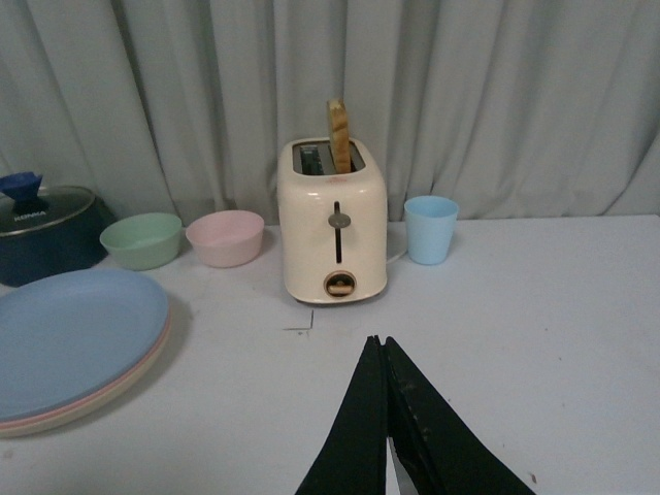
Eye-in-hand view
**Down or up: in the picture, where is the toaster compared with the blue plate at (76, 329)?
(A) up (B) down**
(A) up

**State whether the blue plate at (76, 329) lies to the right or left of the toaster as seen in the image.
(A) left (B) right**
(A) left

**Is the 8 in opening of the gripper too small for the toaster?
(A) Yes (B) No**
(B) No

